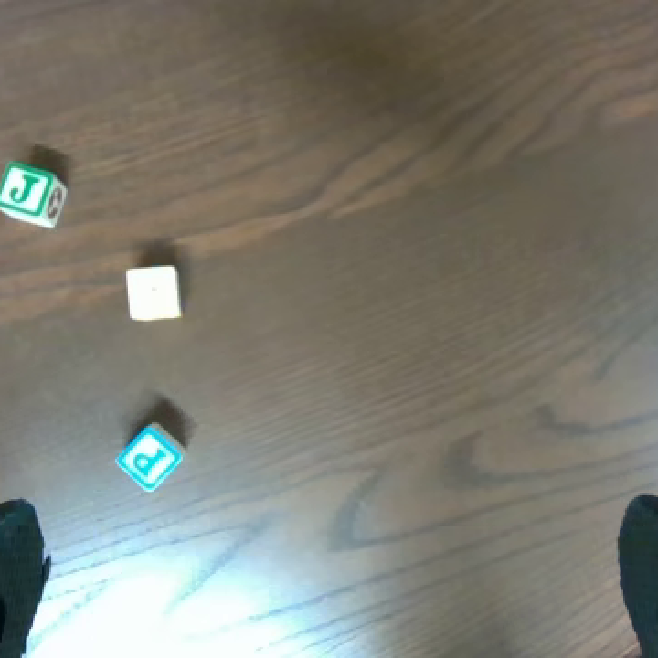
After a 180-degree roll of the camera about its lens axis, is the cube seen at column 150, row 457 pictured to the right or left of the block seen at column 31, row 192?

left

If the picture were reflected across its vertical centre line, is the cube seen at column 150, row 457 then to the right or left of the block seen at column 31, row 192?

left

